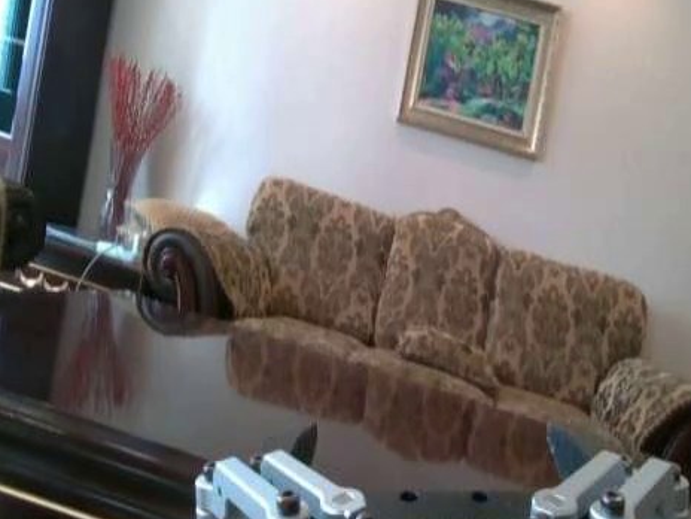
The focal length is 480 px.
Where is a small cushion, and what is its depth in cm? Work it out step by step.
Location: (425, 345)
Edge pixels: (402, 334), (494, 376)
Span in pixels = sqrt((494 - 402)^2 + (376 - 334)^2) = 101 px
True span ≈ 39.8 cm
Distance from the camera = focal length * true span / span in pixels = 480 * 39.8 / 101 = 189.1 cm
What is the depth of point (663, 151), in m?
2.68
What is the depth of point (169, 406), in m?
0.73
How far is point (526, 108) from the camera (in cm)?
272.0
